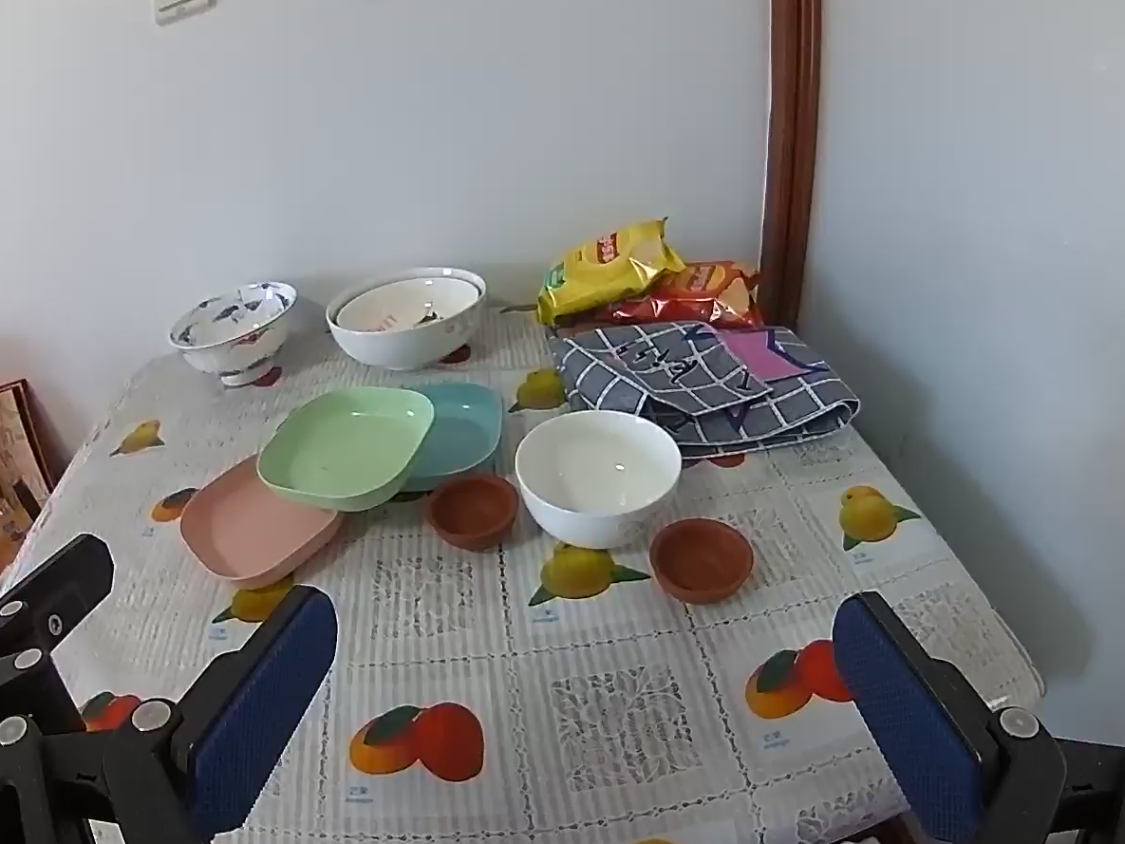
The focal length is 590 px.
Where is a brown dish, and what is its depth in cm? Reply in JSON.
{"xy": [703, 560], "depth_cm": 40.3}
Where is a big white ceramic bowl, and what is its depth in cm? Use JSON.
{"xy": [592, 475], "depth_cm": 47.0}
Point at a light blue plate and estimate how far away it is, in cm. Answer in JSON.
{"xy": [460, 440], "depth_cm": 53.8}
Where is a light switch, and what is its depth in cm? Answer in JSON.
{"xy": [176, 3], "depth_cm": 45.3}
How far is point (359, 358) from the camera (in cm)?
62.4
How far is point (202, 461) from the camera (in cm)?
51.7
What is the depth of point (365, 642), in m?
0.361
